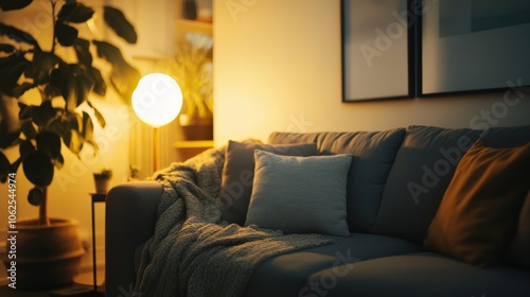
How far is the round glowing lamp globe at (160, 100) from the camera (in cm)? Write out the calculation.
Edge pixels: (157, 73), (157, 127)
Actual size: about 32.1 cm
Size in pixels = 127 - 73 = 54 px
Focal length: about 580 px
Depth = focal length * actual size / size in pixels = 580 * 32.1 / 54 = 344.8 cm
